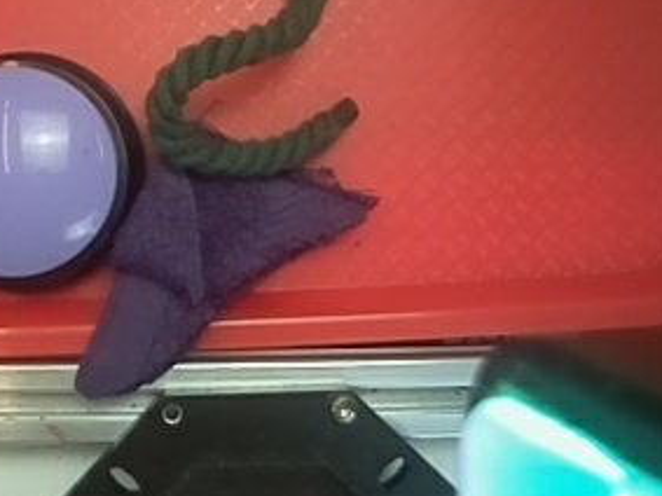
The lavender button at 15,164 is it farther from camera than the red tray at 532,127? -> No.
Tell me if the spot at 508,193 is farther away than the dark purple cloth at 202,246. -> Yes.
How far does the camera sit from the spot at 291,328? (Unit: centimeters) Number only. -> 27.8
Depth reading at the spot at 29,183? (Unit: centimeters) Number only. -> 23.9
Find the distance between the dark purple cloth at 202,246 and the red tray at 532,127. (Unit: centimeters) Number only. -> 13.5
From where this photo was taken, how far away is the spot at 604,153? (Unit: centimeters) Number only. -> 31.3
